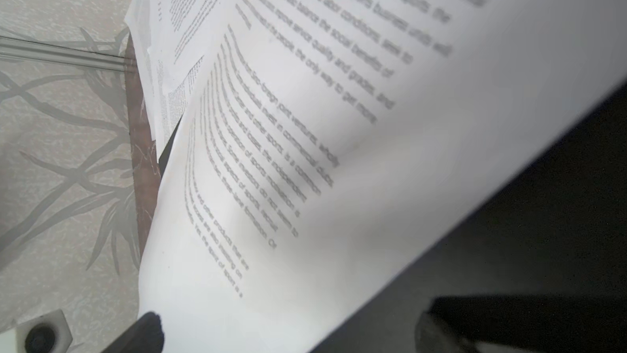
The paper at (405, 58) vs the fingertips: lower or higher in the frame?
higher

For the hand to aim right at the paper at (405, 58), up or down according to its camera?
up

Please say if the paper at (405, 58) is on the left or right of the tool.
right

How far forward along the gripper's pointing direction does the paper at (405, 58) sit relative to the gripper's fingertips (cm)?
2.6

